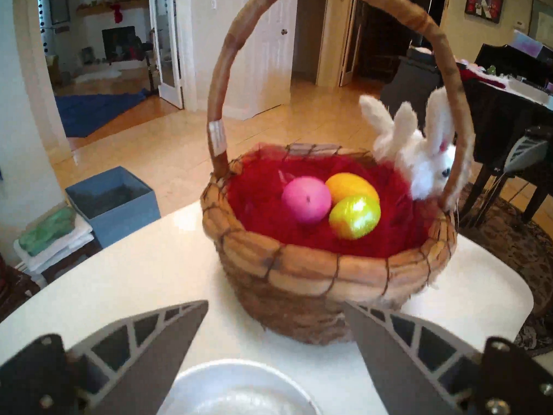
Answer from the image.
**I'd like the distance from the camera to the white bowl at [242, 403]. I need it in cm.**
It's about 20.4 cm away.

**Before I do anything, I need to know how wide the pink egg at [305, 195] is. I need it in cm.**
Roughly 3.5 cm.

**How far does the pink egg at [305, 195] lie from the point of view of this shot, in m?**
It's 0.209 m away.

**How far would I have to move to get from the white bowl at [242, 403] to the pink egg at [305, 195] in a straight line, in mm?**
About 175 mm, straight-line.

